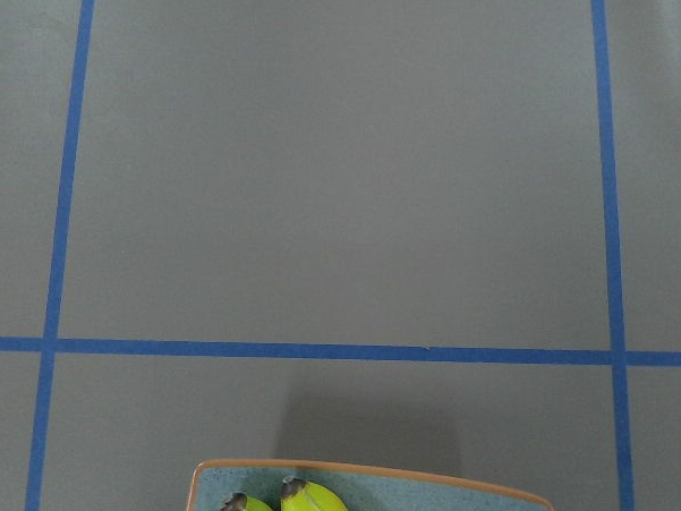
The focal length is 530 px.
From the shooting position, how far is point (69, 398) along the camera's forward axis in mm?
376

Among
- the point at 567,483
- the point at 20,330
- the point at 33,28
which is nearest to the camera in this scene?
the point at 567,483

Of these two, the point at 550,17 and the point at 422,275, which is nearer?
the point at 422,275

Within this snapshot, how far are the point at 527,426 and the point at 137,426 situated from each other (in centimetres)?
27.2

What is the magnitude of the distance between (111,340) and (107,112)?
174mm

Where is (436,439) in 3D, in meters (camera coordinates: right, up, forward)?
(0.067, -0.127, 0.364)

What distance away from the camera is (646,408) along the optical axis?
0.36 m

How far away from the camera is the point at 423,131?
39.6cm

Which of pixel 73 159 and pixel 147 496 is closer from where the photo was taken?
pixel 147 496

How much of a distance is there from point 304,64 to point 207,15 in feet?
0.29

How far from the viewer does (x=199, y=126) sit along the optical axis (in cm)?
40.2

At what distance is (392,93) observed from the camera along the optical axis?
401mm

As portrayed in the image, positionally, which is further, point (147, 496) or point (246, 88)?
point (246, 88)

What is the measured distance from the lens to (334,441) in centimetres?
36.6

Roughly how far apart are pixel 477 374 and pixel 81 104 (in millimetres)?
360

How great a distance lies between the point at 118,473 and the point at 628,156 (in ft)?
1.42

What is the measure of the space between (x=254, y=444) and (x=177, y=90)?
27.1 cm

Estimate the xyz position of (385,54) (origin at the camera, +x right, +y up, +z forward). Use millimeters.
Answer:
(35, 155, 406)

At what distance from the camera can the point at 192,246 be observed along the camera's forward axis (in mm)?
389

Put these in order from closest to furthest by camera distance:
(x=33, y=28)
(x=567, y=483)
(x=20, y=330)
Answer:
(x=567, y=483) < (x=20, y=330) < (x=33, y=28)

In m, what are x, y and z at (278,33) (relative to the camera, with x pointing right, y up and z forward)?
(-0.049, 0.174, 0.411)

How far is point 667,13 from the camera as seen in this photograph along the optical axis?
40.3 cm

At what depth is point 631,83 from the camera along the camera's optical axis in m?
0.40
